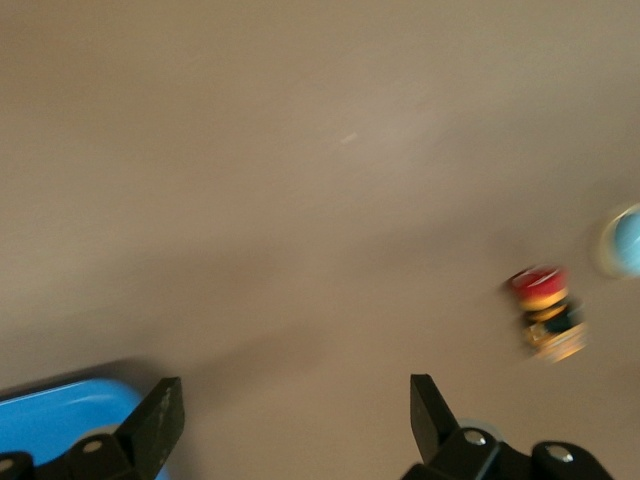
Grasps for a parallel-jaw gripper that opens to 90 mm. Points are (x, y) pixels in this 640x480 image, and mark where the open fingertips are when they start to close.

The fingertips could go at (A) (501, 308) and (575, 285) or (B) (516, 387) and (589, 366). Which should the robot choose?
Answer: A

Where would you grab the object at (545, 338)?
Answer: [[517, 324], [572, 299]]

